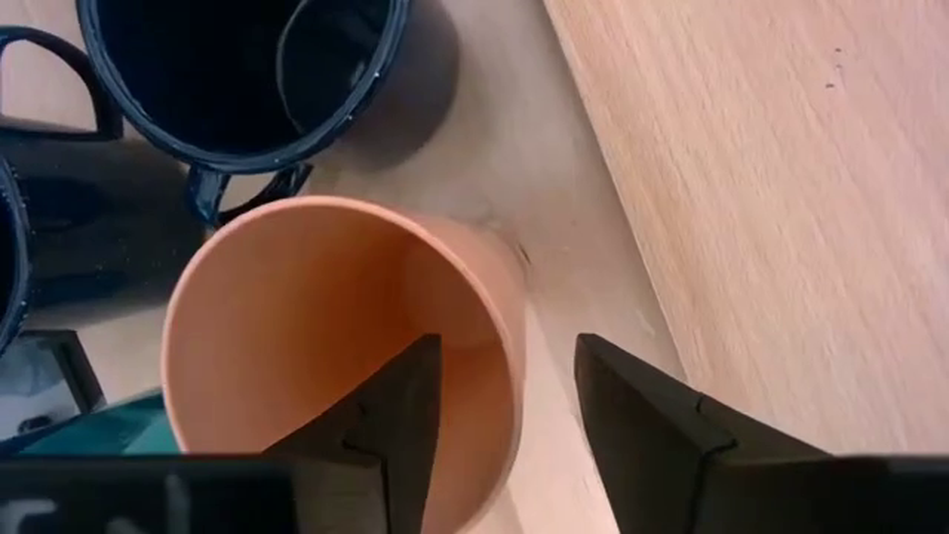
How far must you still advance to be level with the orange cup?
About 3.4 cm along the axis.
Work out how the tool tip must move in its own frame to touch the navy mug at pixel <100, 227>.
The move is 15.3 cm to the left, 0.7 cm up and 7.9 cm forward.
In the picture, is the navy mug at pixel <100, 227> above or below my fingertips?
The navy mug at pixel <100, 227> appears above the fingertips in the picture.
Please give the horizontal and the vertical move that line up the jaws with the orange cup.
Correction is 5.2 cm to the left and 0.5 cm up.
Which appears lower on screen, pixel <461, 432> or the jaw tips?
In the image, pixel <461, 432> appears lower than the jaw tips.
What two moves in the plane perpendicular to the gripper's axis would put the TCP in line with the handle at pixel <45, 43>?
Aligning the claw with the handle at pixel <45, 43> in the end effector's frame takes 18.4 cm to the left and 7.4 cm up.
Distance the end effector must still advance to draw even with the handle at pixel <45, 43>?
Around 11.7 cm forward.
